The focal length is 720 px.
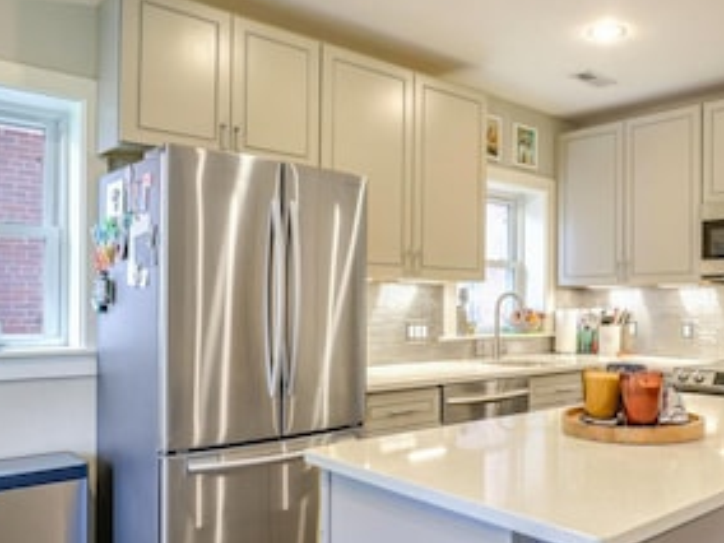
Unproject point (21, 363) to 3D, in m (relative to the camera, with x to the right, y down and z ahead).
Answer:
(-1.25, 0.36, 3.00)

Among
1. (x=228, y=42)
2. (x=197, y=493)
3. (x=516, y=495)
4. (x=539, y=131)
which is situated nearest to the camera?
(x=516, y=495)

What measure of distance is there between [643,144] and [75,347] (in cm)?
339

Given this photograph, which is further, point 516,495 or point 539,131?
point 539,131

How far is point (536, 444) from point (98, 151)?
223cm

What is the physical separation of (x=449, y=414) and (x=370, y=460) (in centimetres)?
193

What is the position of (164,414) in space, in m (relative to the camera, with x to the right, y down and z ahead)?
(-0.64, 0.49, 2.60)

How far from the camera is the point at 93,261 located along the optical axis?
315 cm

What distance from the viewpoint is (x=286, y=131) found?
3.32m

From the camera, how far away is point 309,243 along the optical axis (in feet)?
9.53

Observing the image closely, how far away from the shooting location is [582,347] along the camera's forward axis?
15.8 ft

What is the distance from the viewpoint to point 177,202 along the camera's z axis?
2626mm

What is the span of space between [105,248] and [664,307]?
3460 mm

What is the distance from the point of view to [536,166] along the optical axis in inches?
189

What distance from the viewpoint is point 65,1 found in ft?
10.2

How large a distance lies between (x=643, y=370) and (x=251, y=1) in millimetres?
2420

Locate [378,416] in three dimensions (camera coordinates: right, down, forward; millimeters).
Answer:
(96, 653, 3216)

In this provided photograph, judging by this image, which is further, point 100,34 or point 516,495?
point 100,34

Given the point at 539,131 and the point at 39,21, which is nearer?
the point at 39,21

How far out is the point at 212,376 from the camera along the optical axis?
2.68 meters

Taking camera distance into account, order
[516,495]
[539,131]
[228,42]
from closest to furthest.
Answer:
[516,495]
[228,42]
[539,131]

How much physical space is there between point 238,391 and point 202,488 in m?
0.35

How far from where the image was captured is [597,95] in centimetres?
443
